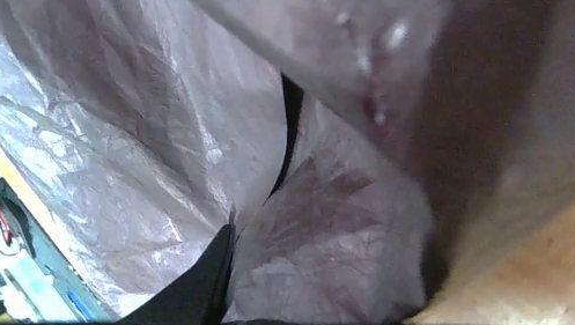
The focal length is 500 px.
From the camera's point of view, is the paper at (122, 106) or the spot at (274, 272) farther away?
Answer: The paper at (122, 106)
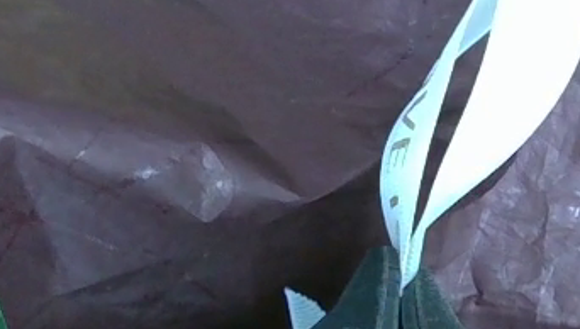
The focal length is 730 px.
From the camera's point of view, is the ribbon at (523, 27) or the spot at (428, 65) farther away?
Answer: The spot at (428, 65)
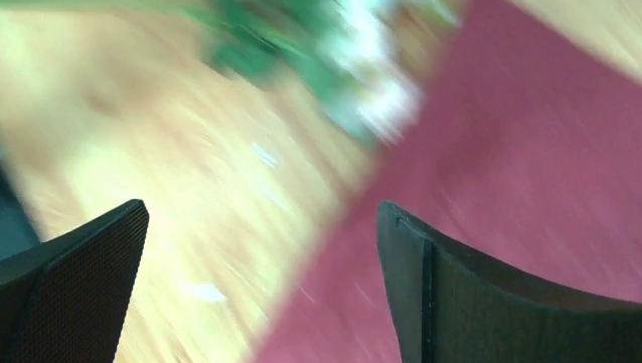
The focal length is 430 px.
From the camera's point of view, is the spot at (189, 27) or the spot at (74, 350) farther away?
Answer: The spot at (189, 27)
